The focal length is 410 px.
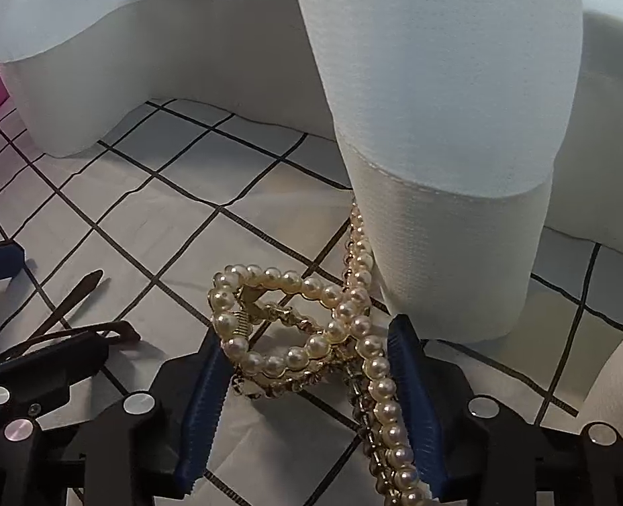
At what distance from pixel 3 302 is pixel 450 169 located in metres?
0.192

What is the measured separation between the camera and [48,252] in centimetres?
16.6

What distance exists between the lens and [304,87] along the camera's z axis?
0.573 feet

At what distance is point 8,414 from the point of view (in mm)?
77

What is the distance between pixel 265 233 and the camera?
0.159 metres

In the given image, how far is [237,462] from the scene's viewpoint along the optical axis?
0.112m

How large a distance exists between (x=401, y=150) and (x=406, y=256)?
0.031 m

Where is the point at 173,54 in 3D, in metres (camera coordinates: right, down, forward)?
(-0.078, -0.111, 0.203)

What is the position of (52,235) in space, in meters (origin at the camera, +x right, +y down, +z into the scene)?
(-0.126, -0.007, 0.173)

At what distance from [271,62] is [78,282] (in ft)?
0.428

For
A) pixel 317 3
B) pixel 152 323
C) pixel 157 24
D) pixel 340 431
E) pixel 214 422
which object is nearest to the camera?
pixel 317 3

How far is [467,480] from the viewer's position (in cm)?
6.4

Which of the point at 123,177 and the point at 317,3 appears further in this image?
the point at 123,177

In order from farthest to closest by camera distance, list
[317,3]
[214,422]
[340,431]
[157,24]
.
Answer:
[157,24], [340,431], [214,422], [317,3]

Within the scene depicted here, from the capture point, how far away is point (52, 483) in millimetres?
62

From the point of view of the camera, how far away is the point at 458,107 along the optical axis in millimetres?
60

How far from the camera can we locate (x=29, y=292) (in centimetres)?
15.4

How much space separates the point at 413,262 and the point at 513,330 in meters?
0.059

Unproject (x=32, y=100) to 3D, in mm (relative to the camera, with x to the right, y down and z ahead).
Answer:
(-156, -82, 180)

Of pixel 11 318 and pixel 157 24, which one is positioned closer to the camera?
pixel 11 318

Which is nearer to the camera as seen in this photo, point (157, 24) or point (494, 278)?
point (494, 278)

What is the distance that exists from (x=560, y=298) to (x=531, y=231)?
7.1 centimetres

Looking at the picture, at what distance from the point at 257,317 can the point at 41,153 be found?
0.643ft
